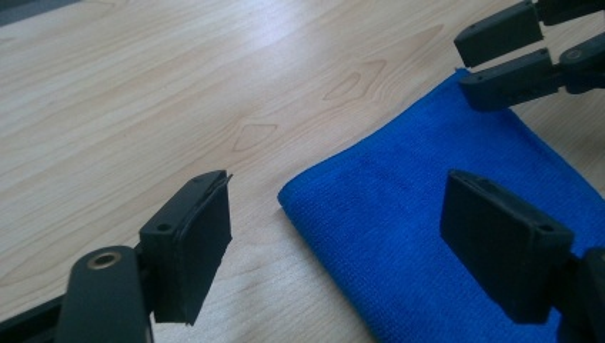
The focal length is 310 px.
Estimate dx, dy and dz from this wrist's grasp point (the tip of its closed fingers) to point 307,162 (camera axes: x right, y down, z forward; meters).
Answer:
(-0.007, -0.013, 0.068)

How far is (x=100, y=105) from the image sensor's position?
0.19 m

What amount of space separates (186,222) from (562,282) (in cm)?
8.3

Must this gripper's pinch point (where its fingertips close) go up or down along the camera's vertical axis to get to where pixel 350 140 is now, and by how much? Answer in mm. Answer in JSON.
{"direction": "up", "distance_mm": 26}

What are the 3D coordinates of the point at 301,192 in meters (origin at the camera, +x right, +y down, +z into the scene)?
(-0.001, 0.010, 0.153)

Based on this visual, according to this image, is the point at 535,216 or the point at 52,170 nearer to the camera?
the point at 535,216

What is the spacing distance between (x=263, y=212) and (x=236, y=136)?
0.05 metres

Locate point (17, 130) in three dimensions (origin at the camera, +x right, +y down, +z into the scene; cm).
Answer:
(-16.6, -2.4, 17.9)

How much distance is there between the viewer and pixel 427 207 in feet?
0.54

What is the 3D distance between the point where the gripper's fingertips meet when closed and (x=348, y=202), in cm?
4.7

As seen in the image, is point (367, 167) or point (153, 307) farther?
point (367, 167)

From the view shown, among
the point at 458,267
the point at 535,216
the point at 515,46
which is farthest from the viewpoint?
the point at 515,46

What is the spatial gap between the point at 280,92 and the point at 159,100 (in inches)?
3.06

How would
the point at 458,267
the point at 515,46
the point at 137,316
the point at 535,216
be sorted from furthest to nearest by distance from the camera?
the point at 515,46, the point at 458,267, the point at 535,216, the point at 137,316

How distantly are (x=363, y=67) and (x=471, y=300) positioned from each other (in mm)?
160

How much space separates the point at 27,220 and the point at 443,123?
0.23 m

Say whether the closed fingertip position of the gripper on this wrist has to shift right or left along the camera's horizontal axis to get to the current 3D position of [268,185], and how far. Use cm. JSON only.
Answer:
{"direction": "left", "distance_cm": 2.9}

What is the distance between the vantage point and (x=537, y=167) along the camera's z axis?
17.8cm

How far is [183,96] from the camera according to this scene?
200mm

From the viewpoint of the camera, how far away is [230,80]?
8.21 inches

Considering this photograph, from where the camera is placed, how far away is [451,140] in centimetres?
18.5

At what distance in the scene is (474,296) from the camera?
14.6 cm

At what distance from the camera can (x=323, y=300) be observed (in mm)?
145

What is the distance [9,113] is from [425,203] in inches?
9.77

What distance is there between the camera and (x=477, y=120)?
0.627 feet

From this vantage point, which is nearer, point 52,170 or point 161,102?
point 52,170

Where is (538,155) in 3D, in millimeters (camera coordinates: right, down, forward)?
(139, -10, 182)
